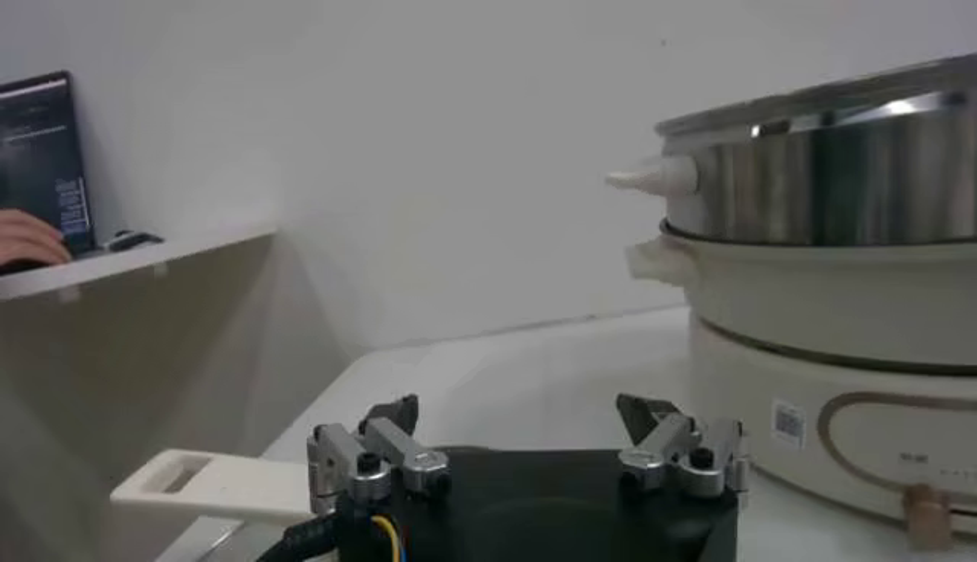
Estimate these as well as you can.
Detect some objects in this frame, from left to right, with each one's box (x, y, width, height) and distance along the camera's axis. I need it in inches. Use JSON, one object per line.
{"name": "white electric cooker", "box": [608, 55, 369, 478], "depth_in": 9.2}
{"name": "stainless steel steamer pot", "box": [609, 55, 368, 191], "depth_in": 8.2}

